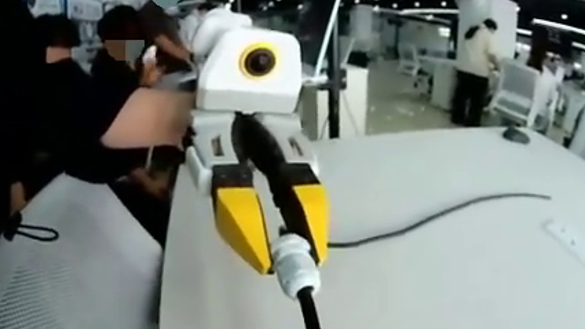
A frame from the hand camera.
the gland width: 21 millimeters
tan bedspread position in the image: not found
